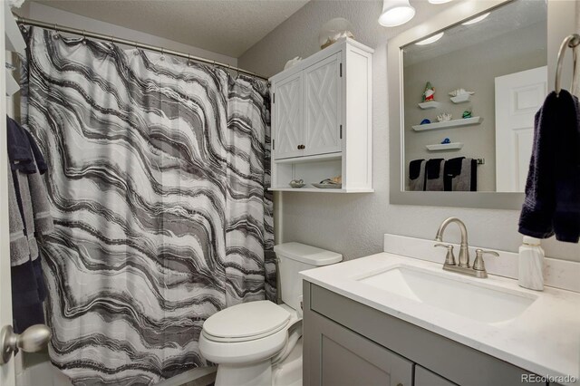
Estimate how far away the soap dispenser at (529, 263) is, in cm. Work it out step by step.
Edges: (531, 237), (530, 289)
True size ~ 17.1 cm
Size in the image = sqrt((531 - 530)**2 + (289 - 237)**2) = 52 px
Focal length ~ 270 px
Distance from the camera = focal length * true size / size in the image = 270 * 17.1 / 52 = 88.8 cm
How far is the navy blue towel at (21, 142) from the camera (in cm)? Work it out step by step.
Edges: (10, 117), (25, 174)
True size ~ 21.2 cm
Size in the image = sqrt((25 - 10)**2 + (174 - 117)**2) = 59 px
Distance from the camera = focal length * true size / size in the image = 270 * 21.2 / 59 = 97.0 cm
